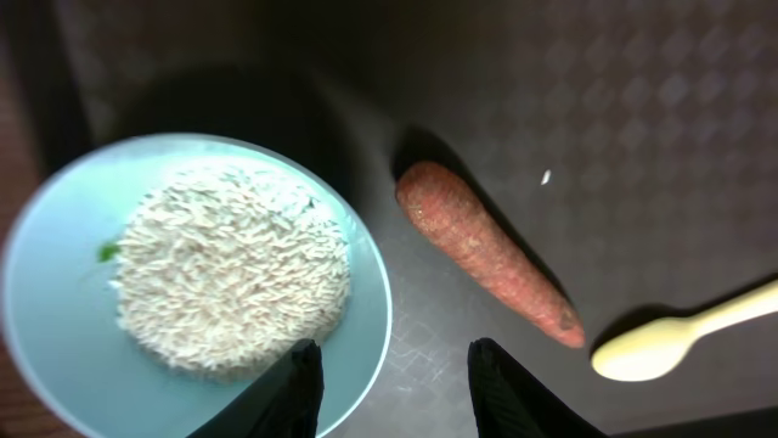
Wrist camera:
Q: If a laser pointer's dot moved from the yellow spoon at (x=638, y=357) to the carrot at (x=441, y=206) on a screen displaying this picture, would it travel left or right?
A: left
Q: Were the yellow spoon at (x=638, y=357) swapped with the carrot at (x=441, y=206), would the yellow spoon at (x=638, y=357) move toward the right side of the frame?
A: no
